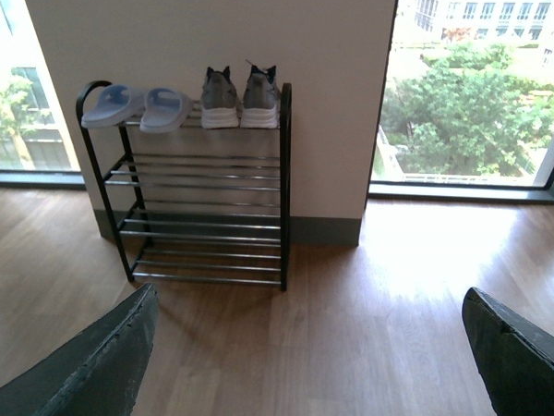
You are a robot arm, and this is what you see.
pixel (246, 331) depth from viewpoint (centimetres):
94.5
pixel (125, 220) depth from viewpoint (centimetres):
111.9
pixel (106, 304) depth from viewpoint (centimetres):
103.0
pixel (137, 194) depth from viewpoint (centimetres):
114.6
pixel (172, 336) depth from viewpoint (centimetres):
93.0
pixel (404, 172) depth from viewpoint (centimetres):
152.6
